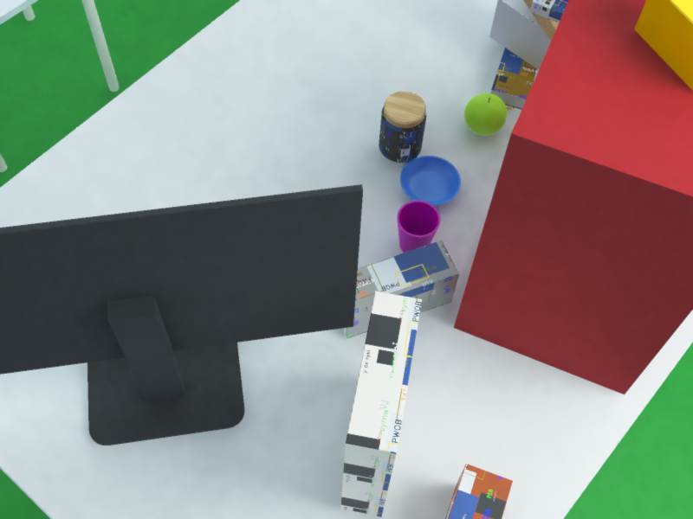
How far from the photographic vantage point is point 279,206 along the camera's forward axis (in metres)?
0.96

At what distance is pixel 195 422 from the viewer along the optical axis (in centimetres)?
129.1

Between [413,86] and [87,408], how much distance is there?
2.556 ft

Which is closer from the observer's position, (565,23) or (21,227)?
(21,227)

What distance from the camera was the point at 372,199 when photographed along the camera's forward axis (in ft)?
4.91

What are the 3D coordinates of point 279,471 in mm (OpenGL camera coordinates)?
(-94, -297, -1269)

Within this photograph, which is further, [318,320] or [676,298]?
[318,320]

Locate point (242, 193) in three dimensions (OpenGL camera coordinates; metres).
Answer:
(-0.170, 0.109, -1.496)

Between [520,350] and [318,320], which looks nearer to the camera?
[318,320]

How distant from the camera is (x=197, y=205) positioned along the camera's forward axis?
3.112 ft

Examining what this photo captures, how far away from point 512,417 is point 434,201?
1.249 feet

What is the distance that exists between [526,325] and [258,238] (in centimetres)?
46.1

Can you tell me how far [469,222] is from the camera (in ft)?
4.85

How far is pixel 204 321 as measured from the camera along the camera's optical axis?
1.17 metres

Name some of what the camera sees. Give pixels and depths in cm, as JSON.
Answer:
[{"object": "box", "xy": [405, 278], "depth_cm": 132.1}, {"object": "jar", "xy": [402, 126], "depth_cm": 144.7}]

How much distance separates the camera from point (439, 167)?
1.52 meters

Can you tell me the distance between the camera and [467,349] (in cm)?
136.8

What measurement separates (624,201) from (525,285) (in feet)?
0.82
